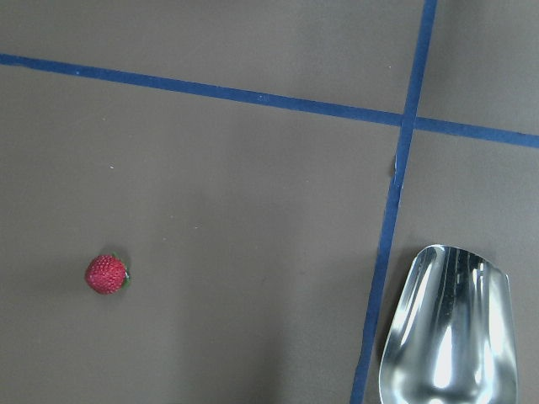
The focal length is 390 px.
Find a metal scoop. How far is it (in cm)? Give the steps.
Location: (450, 349)
Edge pixels: (392, 324), (512, 324)
Size in the image = 512 − 392 = 120 px
Physical size ≈ 9.0 cm
Distance from the camera = focal length × physical size / size in the image = 390 × 9.0 / 120 = 29.2 cm
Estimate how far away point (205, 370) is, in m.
0.332
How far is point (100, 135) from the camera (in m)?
0.342
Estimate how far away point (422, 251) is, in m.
0.309
